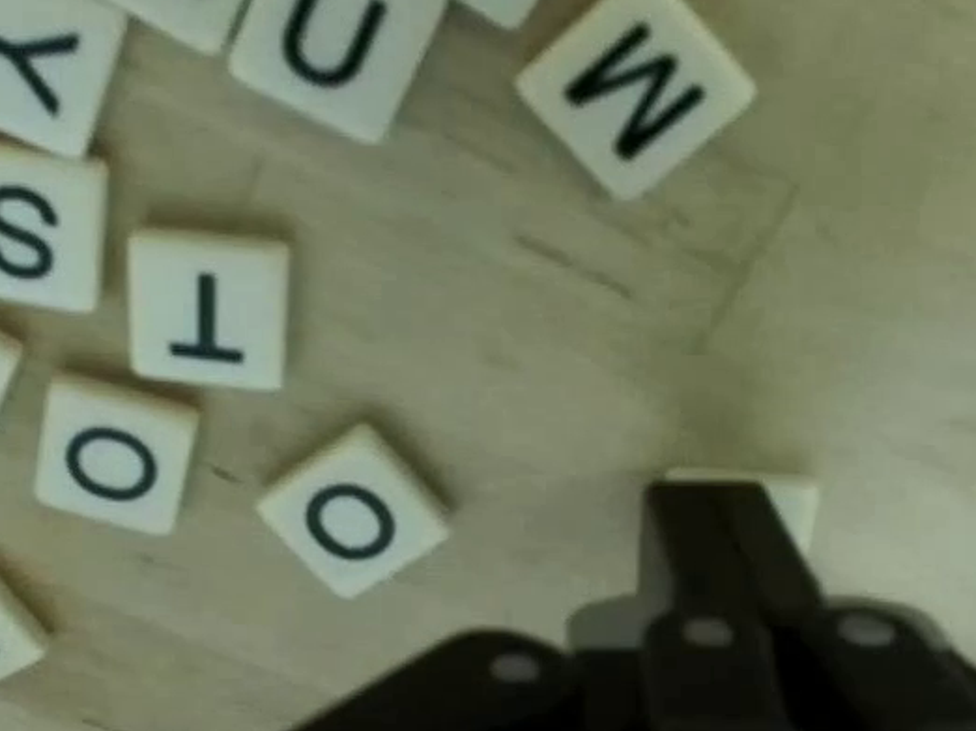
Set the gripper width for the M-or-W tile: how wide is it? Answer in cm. 1.9 centimeters
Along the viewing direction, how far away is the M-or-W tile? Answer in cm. 14.5 centimeters
